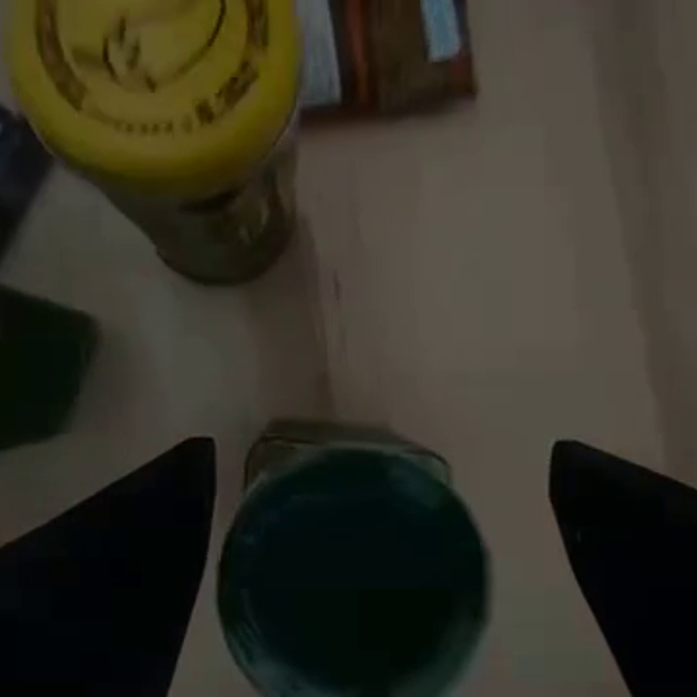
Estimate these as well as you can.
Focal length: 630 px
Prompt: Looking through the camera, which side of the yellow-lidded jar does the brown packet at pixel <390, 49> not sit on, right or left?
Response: Left.

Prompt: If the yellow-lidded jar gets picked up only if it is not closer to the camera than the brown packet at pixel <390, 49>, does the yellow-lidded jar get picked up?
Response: No.

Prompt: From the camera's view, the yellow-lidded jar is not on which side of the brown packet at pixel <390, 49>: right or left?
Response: Right.

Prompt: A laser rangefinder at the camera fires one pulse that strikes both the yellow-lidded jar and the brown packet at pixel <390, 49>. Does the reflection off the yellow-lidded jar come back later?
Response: No.

